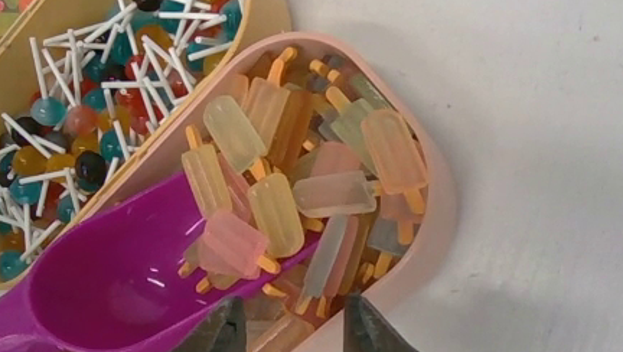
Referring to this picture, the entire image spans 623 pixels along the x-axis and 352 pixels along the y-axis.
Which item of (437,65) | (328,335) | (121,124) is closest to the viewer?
(328,335)

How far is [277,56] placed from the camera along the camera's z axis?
23.3 centimetres

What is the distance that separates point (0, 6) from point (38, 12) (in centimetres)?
4.8

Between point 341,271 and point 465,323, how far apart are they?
1.98 inches

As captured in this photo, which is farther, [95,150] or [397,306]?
[95,150]

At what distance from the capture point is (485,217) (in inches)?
8.82

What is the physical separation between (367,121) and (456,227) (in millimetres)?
53

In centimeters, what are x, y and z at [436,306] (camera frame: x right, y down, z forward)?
(4.5, 4.8, 22.4)

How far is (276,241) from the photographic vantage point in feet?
0.693

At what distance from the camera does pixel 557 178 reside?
216 millimetres

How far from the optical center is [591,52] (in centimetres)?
22.1

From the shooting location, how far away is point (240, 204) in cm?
22.4

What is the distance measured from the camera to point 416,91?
9.71 inches

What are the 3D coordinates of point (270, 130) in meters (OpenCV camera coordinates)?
(-0.015, -0.016, 0.224)

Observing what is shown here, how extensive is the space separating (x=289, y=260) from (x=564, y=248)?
93mm

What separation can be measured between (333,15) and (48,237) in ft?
0.528

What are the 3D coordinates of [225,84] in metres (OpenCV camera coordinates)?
(-0.032, -0.033, 0.234)

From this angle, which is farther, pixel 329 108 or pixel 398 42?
pixel 398 42

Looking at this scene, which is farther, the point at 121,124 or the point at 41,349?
the point at 121,124

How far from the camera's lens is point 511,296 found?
21.4 cm

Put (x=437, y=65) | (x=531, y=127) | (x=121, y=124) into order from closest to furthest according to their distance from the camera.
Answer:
(x=531, y=127) → (x=437, y=65) → (x=121, y=124)

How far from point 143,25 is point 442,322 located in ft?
0.607

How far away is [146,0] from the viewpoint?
0.284m
